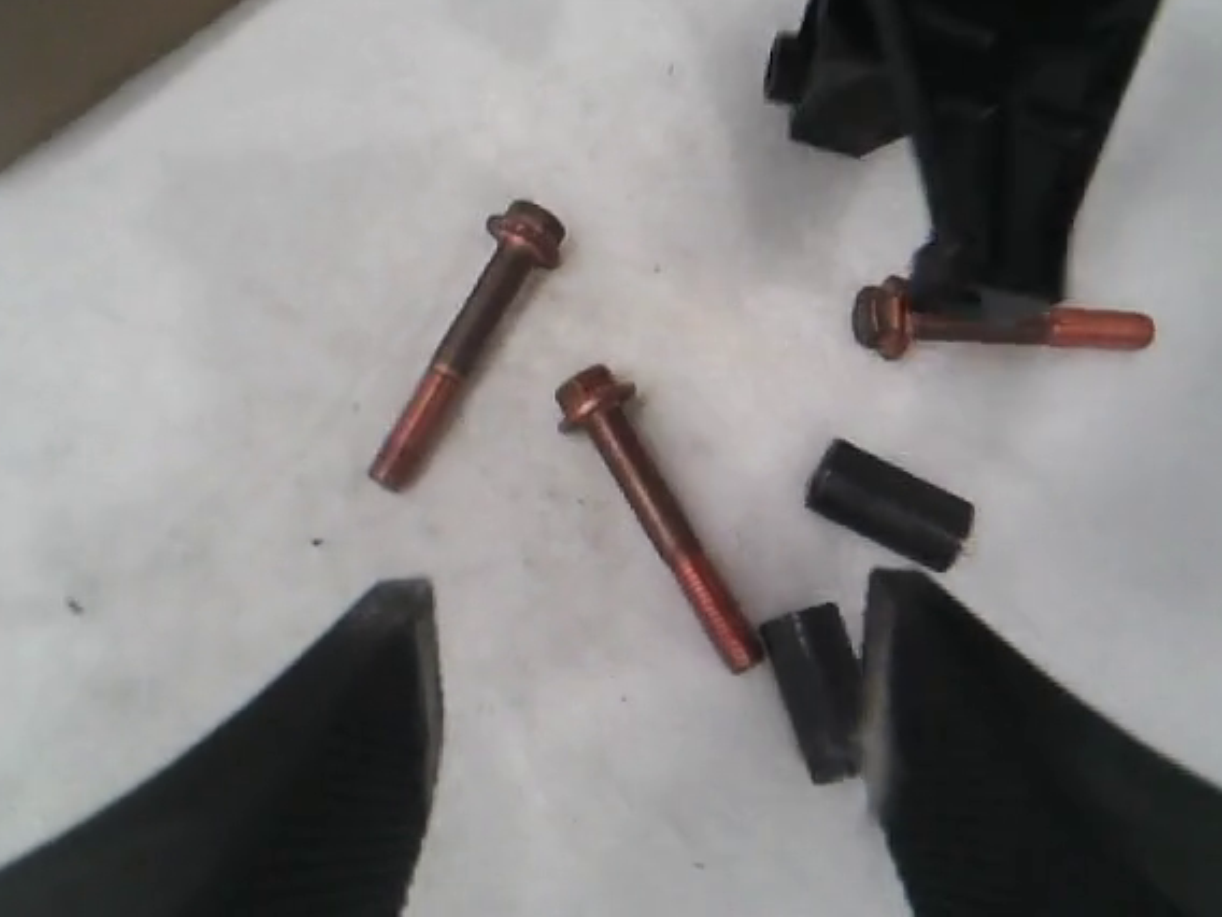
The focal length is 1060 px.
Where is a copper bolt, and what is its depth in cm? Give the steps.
Position in the image: (590, 401)
Opposite edges: (580, 372), (723, 660)
Apparent span = √((723 − 580)² + (660 − 372)²) = 322 px
Physical span ≈ 7.0 cm
Depth = focal length × physical span / apparent span = 1060 × 7.0 / 322 = 23.0 cm
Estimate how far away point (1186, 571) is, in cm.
25.1
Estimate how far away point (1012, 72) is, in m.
0.186
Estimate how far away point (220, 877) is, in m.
0.065
